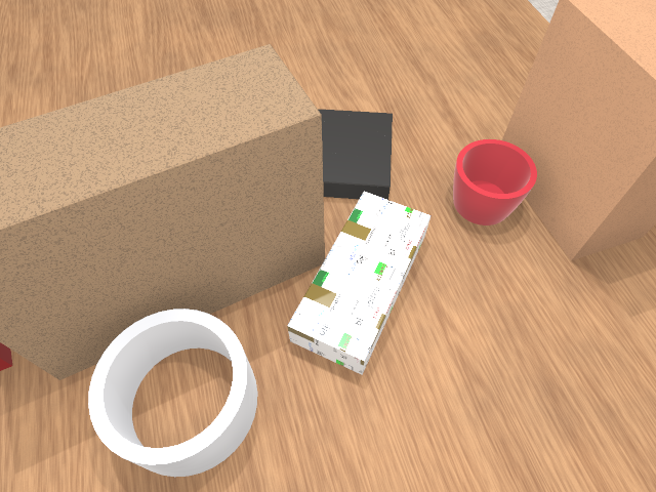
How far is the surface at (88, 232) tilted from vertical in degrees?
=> 0°
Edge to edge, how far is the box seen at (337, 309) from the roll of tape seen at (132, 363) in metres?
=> 0.03 meters
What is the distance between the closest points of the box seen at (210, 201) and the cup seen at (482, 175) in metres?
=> 0.12 meters
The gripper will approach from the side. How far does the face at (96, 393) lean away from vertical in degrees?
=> 90°
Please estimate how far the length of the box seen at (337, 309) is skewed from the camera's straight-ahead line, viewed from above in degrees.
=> 27°
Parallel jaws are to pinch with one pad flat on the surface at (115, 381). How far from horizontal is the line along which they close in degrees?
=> 0°
